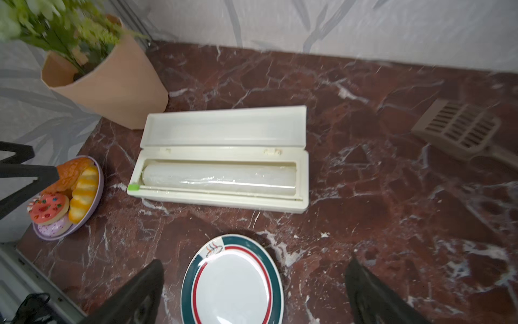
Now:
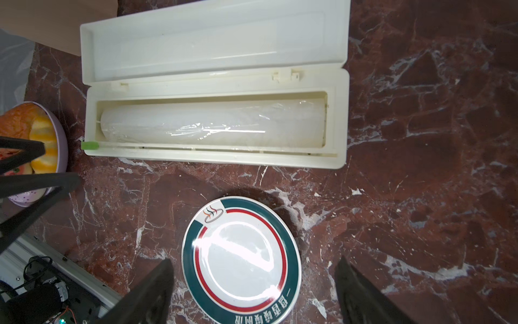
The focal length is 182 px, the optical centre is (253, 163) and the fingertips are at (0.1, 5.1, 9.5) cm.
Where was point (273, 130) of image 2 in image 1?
[263, 183]
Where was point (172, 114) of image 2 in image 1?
[197, 170]
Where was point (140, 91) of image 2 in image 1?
[178, 154]
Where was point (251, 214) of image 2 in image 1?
[244, 250]
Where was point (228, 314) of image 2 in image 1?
out of view
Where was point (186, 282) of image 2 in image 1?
[182, 316]
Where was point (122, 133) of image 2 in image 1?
[159, 180]
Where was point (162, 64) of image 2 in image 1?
[194, 140]
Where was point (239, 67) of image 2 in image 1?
[244, 145]
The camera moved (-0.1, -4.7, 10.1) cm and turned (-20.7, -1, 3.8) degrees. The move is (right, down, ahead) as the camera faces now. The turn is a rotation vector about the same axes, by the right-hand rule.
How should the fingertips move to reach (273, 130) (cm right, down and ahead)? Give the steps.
Match in image 1: (263, 183)
Lens distortion: small, but non-square pixels can throw off triangulation
Estimated depth ≈ 19.7 cm
Right of the camera ≈ 2.2 cm
Down from the camera ≈ -3.2 cm
Offset = (right, down, depth) − fingertips = (2.2, -3.2, 19.7) − (0.1, 5.1, 9.5) = (2.1, -8.3, 10.2) cm
Between the fingers? no
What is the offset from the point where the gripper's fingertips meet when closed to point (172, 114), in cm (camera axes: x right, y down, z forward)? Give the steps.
Match in image 1: (197, 170)
Lens distortion: small
With the camera's turn undone = (197, 170) rotated by (20.7, 1, -3.8) degrees = (196, 106)
Parallax in x = 196 − 172 = 24 px
Pixels from centre = 196 − 253 = -57 px
Depth = (focal length × move right − pixels from centre × move ahead) ÷ parallax = (182 × (-0.1) − (-57) × 10.1) ÷ 24 = (-18.2 − (-575.7)) ÷ 24 = 557.5 ÷ 24 = 23.2 cm
Right of the camera ≈ -10.3 cm
Down from the camera ≈ -5.7 cm
Offset = (right, down, depth) − fingertips = (-10.3, -5.7, 23.2) − (0.1, 5.1, 9.5) = (-10.4, -10.8, 13.7) cm
Between the fingers? no
